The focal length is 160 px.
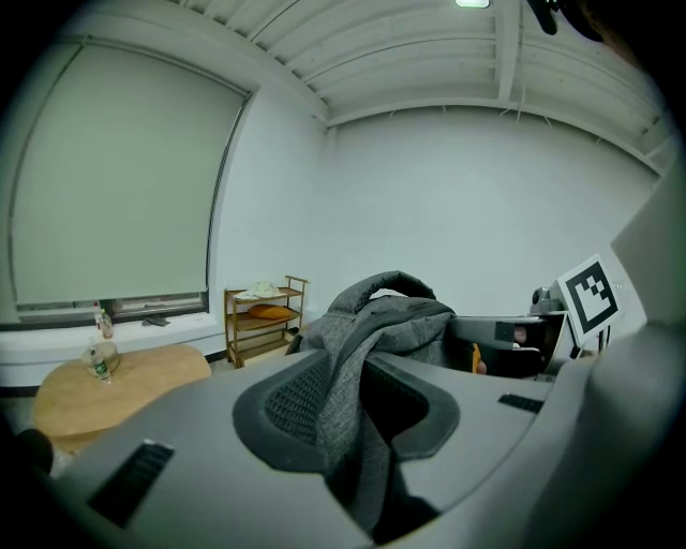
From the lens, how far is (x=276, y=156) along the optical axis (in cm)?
147.5

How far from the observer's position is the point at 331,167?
2.017 meters

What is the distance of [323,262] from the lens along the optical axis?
2.101 meters

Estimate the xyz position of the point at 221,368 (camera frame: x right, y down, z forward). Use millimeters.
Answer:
(-1237, 950, 1245)

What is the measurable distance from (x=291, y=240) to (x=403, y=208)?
1.355 m

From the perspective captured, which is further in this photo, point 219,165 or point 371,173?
point 371,173

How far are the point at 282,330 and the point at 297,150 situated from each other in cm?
230.4

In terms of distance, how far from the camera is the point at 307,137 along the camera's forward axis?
5.696 ft

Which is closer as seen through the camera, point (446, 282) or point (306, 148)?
point (446, 282)

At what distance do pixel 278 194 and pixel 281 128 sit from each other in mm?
806

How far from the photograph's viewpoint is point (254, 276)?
5.211ft

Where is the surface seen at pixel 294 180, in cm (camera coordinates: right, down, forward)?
(-62.2, -112.0, 176.0)

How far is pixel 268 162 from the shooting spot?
142.6cm

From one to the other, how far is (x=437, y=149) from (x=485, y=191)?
0.678 m

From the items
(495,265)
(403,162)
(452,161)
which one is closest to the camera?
(495,265)

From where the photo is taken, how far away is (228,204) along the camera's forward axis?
47.92 inches

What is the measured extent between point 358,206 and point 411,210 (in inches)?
24.34

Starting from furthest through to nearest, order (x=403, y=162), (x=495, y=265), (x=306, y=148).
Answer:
(x=306, y=148)
(x=403, y=162)
(x=495, y=265)

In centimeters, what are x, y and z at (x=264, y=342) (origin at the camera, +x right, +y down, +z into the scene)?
(-98.7, 84.3, 176.0)

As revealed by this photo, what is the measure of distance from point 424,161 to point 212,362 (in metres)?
3.080

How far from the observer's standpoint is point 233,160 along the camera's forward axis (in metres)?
1.125

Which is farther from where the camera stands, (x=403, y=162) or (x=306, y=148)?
(x=306, y=148)

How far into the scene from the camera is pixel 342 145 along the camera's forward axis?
1.936 metres
